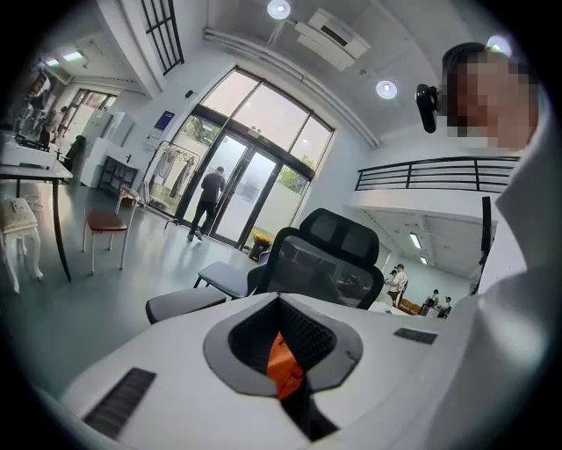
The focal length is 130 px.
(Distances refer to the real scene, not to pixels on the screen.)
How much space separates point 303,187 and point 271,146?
1373mm

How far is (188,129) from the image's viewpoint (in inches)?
91.94

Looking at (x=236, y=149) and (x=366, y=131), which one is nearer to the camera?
(x=236, y=149)

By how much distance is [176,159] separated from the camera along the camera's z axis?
2.201m

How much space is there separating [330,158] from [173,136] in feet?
13.114

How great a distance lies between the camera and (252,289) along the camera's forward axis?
81.1cm

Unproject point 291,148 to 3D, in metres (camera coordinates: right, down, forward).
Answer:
(0.270, -1.999, 3.233)

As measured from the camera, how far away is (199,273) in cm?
86.1

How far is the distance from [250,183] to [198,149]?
1482 mm

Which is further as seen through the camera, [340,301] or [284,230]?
[284,230]

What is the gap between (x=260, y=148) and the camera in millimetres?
2983

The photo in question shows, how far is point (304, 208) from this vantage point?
3308mm

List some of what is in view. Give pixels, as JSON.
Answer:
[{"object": "orange bag", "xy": [282, 368]}]

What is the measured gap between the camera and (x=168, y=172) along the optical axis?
2178 millimetres

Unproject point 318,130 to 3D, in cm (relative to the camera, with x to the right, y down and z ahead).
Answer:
(114.0, -286.4, 347.5)

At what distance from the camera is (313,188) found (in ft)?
10.910

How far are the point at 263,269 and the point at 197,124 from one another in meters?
3.604
